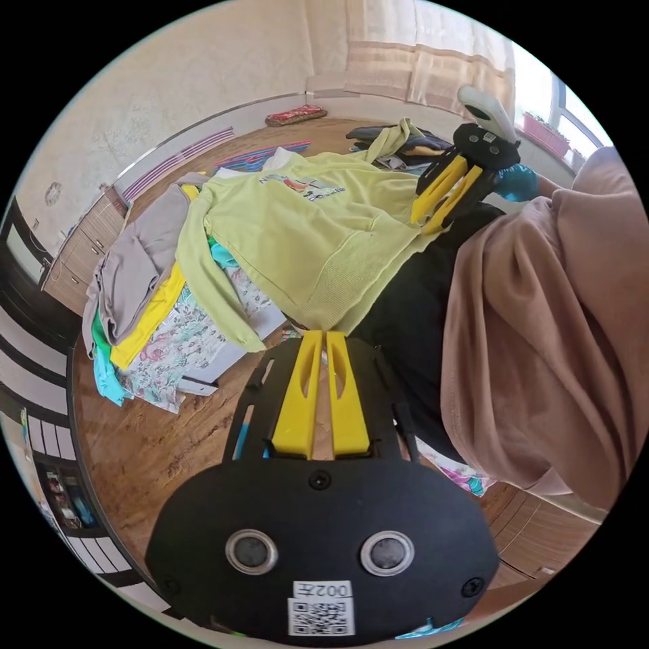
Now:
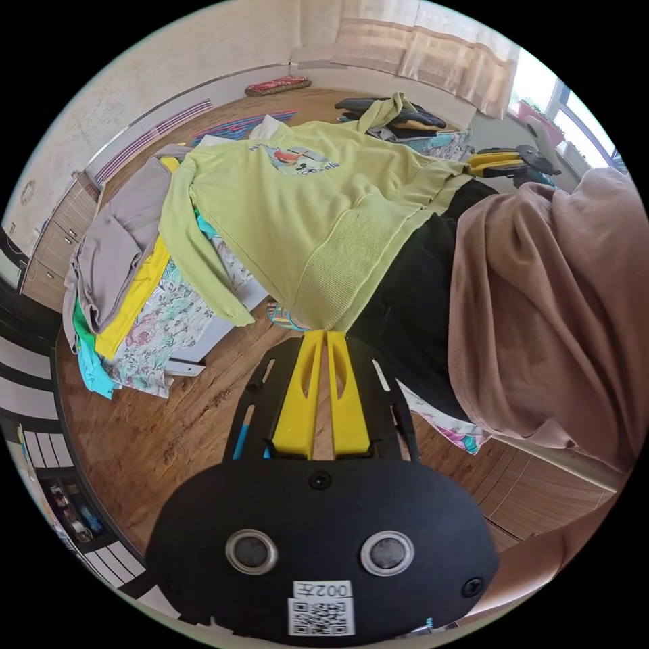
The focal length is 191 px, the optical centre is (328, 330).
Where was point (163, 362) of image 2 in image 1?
[176, 380]
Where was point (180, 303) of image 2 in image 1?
[194, 326]
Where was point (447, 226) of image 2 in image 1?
[447, 259]
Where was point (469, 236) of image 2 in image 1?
[467, 267]
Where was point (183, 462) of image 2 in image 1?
[186, 476]
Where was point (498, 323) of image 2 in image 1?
[497, 365]
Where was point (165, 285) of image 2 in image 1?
[181, 308]
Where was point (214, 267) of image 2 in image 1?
[227, 295]
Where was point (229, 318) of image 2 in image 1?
[241, 344]
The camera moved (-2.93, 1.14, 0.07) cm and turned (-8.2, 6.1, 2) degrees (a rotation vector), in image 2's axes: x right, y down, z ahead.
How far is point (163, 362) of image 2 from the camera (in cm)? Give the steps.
Match in image 1: (176, 380)
Lens distortion: too large to triangulate
Estimated depth ≈ 47.4 cm
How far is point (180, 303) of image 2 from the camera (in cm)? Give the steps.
Match in image 1: (194, 326)
Lens distortion: too large to triangulate
Estimated depth ≈ 37.3 cm
